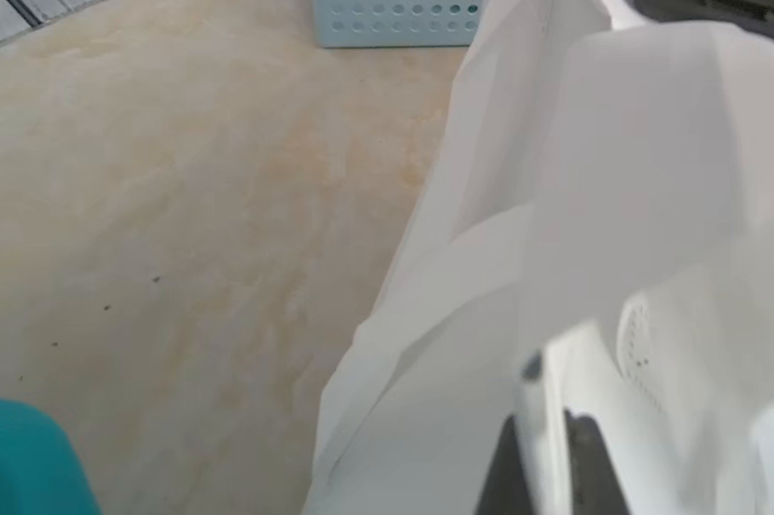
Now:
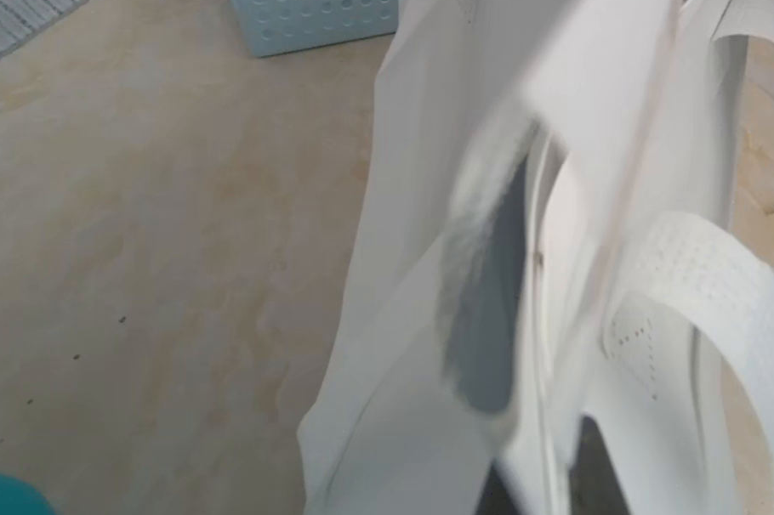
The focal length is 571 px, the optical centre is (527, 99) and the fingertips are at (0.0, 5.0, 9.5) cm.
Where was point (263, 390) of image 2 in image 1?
[282, 378]
